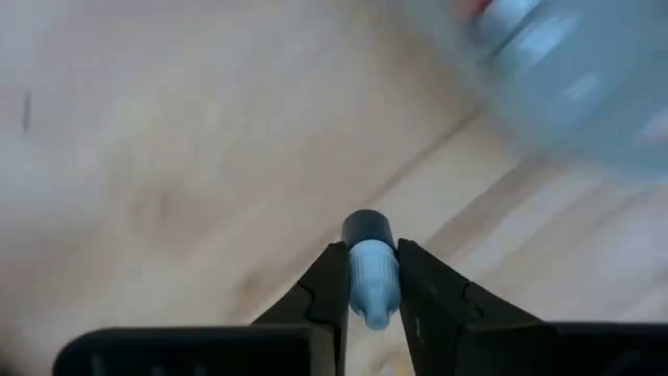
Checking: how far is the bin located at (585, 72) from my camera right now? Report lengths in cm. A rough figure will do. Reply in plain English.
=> Somewhere near 21 centimetres.
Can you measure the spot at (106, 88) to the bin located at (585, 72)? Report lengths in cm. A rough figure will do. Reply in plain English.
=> Somewhere around 29 centimetres.
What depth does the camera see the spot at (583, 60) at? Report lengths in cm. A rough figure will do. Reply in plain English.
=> Roughly 21 centimetres.
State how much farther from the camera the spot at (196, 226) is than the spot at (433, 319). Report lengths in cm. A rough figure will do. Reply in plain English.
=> 14 centimetres, approximately.
